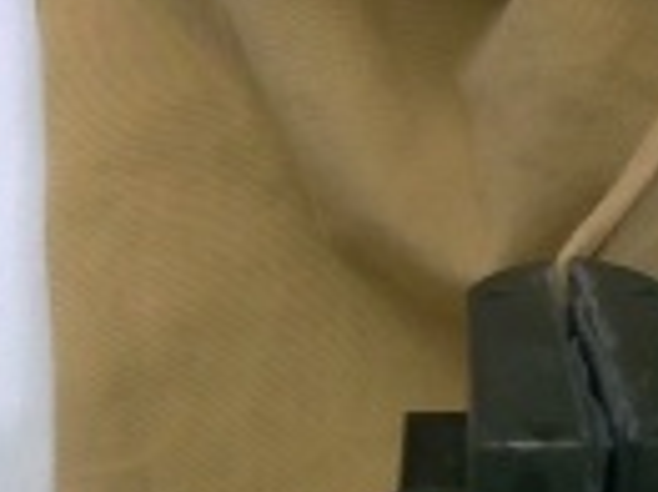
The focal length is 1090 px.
Please give distance of the surface at x=349, y=273 from the surface at x=278, y=112.
Roughly 1.2 inches.
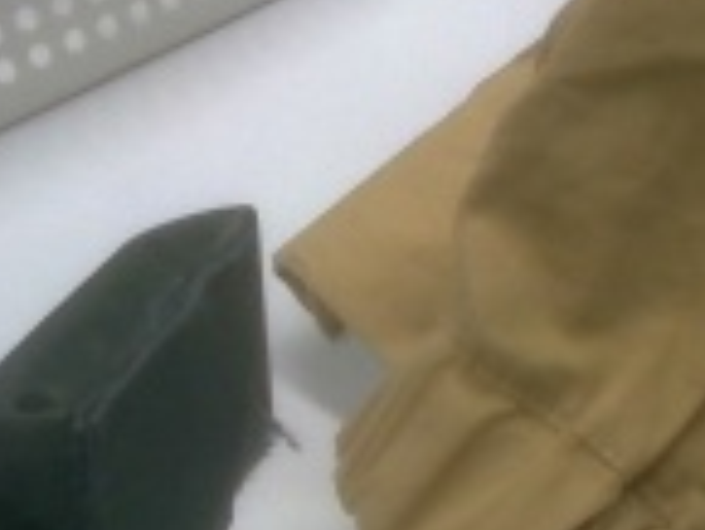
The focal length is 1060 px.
Please give distance of the surface at x=260, y=123 from the surface at x=7, y=148.
Roughly 3.7 inches.
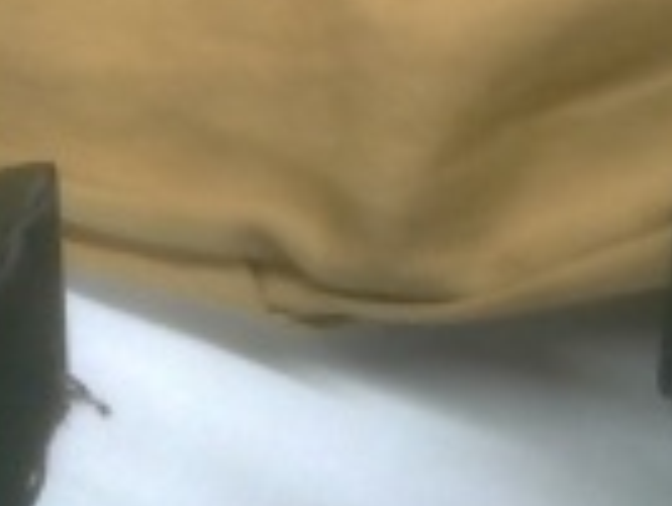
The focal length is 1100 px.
Please give distance of the surface at x=386, y=134 from the surface at x=467, y=83.
Roughly 0.4 inches.
